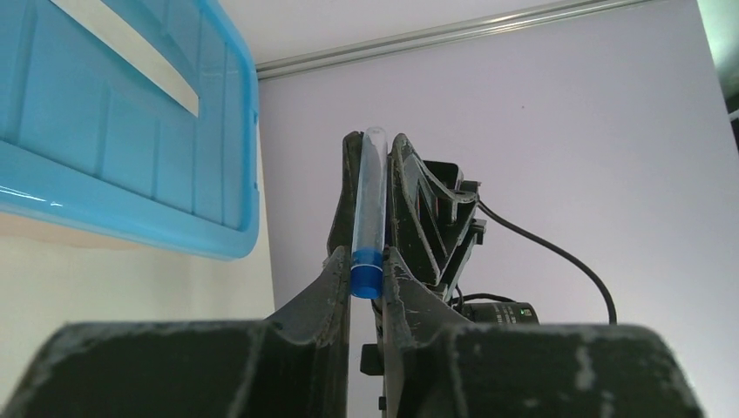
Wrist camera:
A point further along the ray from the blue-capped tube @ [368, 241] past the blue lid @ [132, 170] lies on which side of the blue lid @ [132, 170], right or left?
left

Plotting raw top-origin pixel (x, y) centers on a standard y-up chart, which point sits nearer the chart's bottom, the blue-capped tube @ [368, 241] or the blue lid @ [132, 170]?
the blue lid

